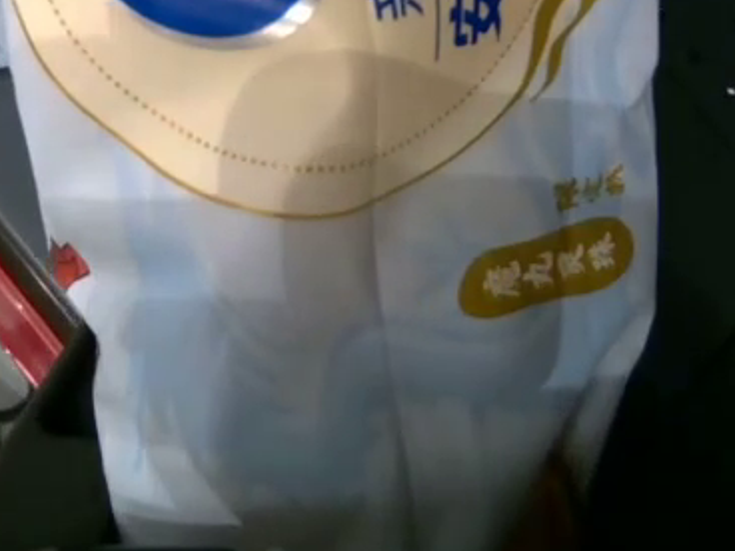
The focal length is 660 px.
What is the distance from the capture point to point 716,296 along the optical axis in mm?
323

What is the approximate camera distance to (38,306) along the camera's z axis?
0.22m

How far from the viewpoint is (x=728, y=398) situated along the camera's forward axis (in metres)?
0.32

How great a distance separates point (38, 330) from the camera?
22.5cm

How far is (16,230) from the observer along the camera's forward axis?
0.22 metres

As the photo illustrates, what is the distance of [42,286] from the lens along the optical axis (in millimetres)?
223

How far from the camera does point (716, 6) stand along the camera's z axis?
0.30 metres
